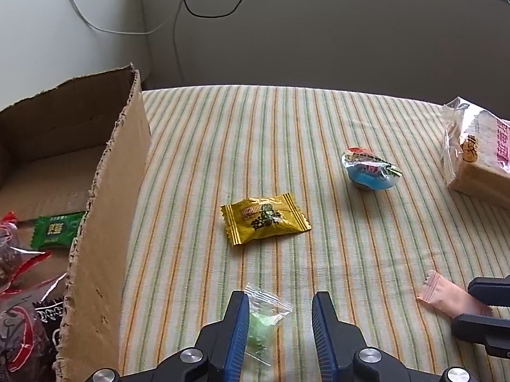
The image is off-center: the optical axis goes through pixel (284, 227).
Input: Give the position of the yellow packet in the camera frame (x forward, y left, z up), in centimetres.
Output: [15.9, 1.6, 0.3]
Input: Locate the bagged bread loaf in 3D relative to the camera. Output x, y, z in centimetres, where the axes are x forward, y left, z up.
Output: [17.1, -15.8, 4.4]
